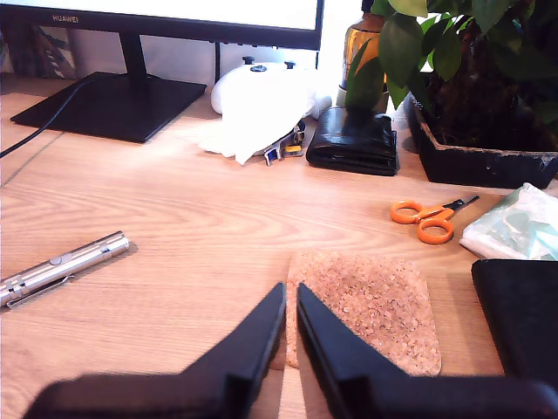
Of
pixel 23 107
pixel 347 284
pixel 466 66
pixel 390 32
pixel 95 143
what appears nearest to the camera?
pixel 347 284

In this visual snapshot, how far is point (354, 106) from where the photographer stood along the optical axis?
1.582ft

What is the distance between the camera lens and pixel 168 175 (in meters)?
0.399

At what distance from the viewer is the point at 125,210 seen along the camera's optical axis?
0.349 meters

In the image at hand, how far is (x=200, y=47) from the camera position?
581 mm

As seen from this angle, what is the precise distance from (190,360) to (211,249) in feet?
0.318

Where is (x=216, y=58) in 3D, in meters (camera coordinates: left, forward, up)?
(0.099, 0.584, 0.222)

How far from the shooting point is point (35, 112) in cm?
49.5

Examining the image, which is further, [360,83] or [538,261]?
[360,83]

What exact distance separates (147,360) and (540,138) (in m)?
0.422

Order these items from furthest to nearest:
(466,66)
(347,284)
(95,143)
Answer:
1. (95,143)
2. (466,66)
3. (347,284)

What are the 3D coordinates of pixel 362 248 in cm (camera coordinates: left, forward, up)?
(-6.2, 31.7, -3.1)

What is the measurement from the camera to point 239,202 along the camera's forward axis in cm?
36.4

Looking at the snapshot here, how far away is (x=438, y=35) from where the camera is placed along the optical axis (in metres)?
0.360

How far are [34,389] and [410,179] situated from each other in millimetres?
350

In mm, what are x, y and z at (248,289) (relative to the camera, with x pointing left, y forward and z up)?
(26, 279, -56)

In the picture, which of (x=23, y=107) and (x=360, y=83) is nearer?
(x=360, y=83)

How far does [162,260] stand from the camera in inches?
11.85

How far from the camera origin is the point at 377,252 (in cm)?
31.4

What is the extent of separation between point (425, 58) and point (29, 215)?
38.4cm

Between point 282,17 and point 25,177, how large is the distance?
0.954 feet

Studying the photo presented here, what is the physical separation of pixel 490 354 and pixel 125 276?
247 millimetres
